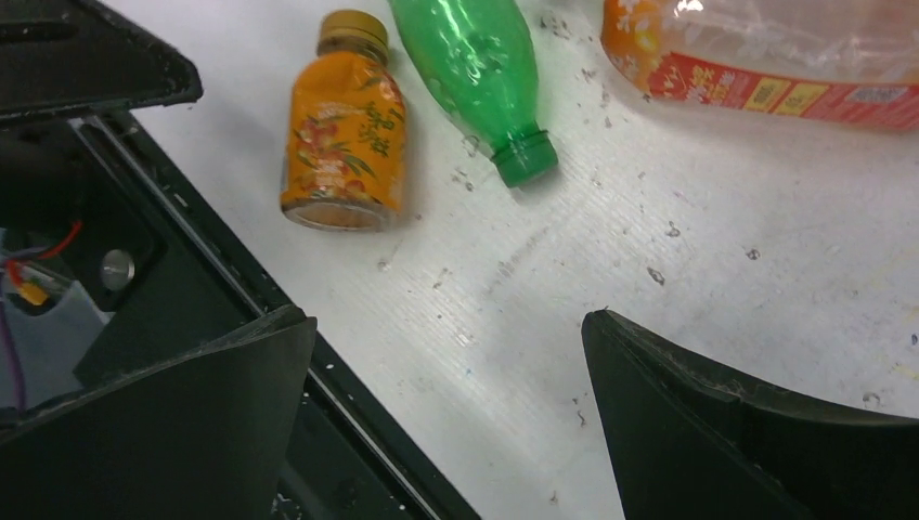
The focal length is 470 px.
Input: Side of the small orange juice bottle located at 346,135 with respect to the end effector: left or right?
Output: Left
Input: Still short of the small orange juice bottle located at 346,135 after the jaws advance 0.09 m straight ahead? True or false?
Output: True
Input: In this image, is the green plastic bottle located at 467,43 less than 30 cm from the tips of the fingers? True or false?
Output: True
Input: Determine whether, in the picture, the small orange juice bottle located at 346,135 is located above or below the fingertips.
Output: Above
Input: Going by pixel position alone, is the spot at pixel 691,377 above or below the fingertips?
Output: Below
